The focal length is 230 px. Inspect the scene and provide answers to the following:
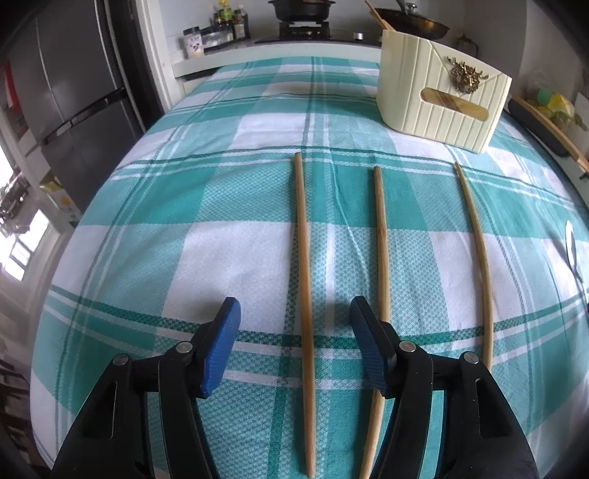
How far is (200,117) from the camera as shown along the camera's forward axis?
0.942ft

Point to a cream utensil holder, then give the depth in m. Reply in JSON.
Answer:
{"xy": [440, 97], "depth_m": 0.184}

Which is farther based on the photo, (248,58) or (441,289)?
(248,58)

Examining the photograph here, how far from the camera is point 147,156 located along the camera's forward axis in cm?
23.5

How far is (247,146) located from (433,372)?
9.40 inches

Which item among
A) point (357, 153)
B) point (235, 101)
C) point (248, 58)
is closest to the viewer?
point (357, 153)

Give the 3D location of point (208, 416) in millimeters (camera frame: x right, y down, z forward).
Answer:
(-45, 92, 87)

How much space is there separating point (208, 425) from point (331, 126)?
0.289 meters

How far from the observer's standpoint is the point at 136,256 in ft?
0.487

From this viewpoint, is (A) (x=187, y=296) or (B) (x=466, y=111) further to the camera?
(B) (x=466, y=111)

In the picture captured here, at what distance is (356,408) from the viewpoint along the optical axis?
0.089 metres

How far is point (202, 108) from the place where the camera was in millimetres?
313

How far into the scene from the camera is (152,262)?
0.145m

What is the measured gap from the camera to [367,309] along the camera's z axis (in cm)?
9.9

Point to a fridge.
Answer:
(65, 90)

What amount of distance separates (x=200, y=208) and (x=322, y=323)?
0.127 meters

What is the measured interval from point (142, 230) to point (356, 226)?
17.1cm

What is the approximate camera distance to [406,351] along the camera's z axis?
7.0cm

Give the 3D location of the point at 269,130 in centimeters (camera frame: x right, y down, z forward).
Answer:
(-2.8, -12.4, 24.0)
